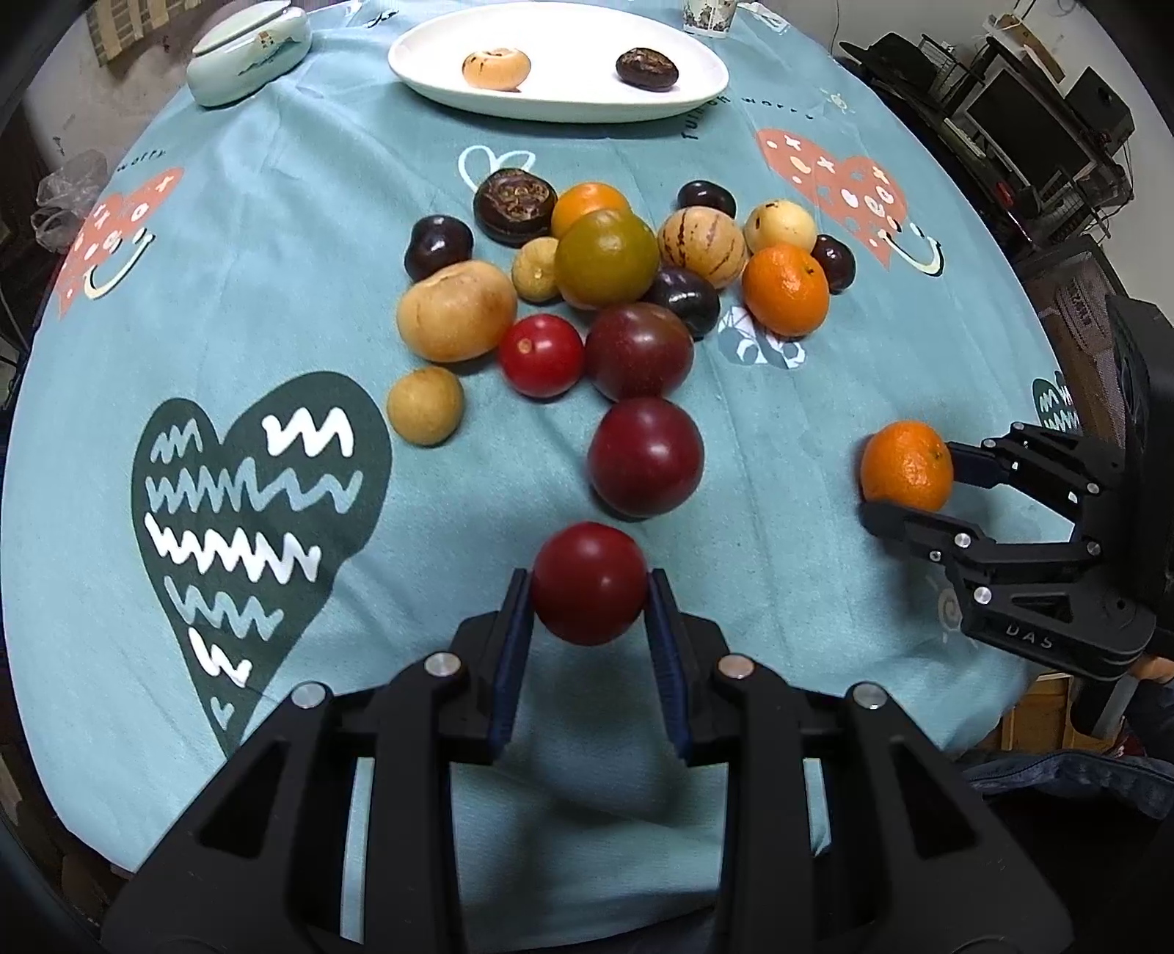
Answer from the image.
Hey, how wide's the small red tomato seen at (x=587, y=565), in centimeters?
about 2.9 cm
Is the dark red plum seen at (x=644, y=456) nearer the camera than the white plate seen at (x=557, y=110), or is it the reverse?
the dark red plum
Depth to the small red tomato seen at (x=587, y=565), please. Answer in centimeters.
about 10.7 cm
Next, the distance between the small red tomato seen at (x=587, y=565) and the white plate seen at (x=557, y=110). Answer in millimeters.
about 240 mm
